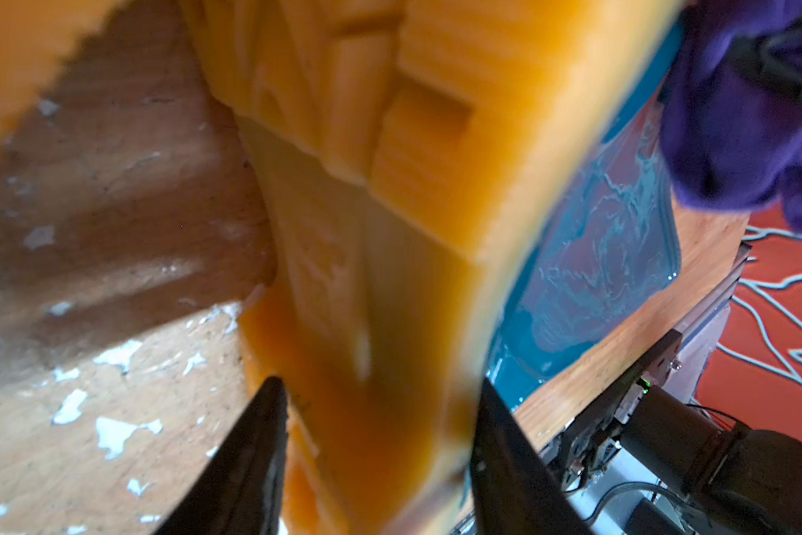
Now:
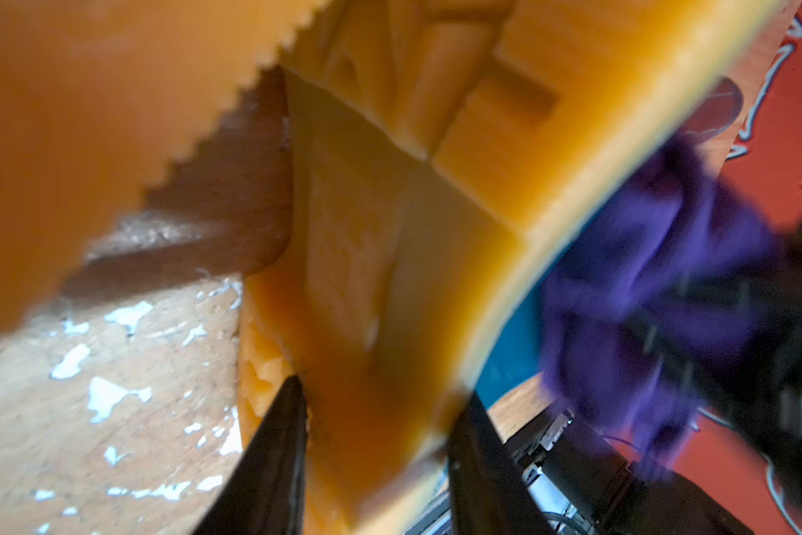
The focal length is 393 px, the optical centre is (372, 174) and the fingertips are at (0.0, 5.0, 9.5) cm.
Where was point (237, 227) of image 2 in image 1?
[214, 251]
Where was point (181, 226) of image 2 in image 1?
[153, 260]
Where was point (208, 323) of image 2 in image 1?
[205, 350]
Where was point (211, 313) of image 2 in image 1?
[206, 340]
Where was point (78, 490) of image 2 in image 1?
[109, 522]
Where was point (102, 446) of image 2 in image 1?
[123, 480]
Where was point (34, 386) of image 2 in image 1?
[38, 434]
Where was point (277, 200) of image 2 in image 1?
[252, 218]
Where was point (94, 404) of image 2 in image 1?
[105, 442]
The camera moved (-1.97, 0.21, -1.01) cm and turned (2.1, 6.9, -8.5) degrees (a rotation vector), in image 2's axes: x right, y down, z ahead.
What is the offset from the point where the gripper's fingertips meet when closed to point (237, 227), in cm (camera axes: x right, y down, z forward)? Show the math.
In image 1: (214, 251)
Lens distortion: small
Corrected for the turn = (214, 251) rotated by (-2.1, -6.9, 8.5) degrees = (143, 242)
Shift in x = 143 - 237 = -94 px
Pixels from centre = 143 - 372 = -229 px
Depth = (focal length * move right - pixels from centre * move ahead) / shift = (393 * (-1.97) - (-229) * (-1.01)) / (-94) = (-774.21 - 231.29) / (-94) = -1005.5 / (-94) = 10.7 cm
Right of the camera = (x - centre x) * depth / focal length = (237 - 372) * 10.7 / 393 = -3.7 cm
Down from the camera = (y - centre y) * depth / focal length = (227 - 174) * 10.7 / 393 = 1.4 cm
Offset = (right, down, depth) - fingertips = (-3.7, 1.4, 10.7) - (0.0, 5.0, 9.5) = (-3.7, -3.6, 1.2) cm
Between the fingers? no
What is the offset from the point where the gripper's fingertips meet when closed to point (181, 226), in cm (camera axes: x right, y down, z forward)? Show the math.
In image 1: (153, 260)
Lens distortion: small
Corrected for the turn = (153, 260) rotated by (-2.1, -6.9, 8.5) degrees = (71, 243)
Shift in x = 71 - 181 = -110 px
Pixels from centre = 71 - 372 = -301 px
Depth = (focal length * move right - pixels from centre * move ahead) / shift = (393 * (-1.97) - (-301) * (-1.01)) / (-110) = (-774.21 - 304.01) / (-110) = -1078.22 / (-110) = 9.8 cm
Right of the camera = (x - centre x) * depth / focal length = (181 - 372) * 9.8 / 393 = -4.8 cm
Down from the camera = (y - centre y) * depth / focal length = (226 - 174) * 9.8 / 393 = 1.3 cm
Offset = (right, down, depth) - fingertips = (-4.8, 1.3, 9.8) - (0.0, 5.0, 9.5) = (-4.8, -3.7, 0.3) cm
Between the fingers? no
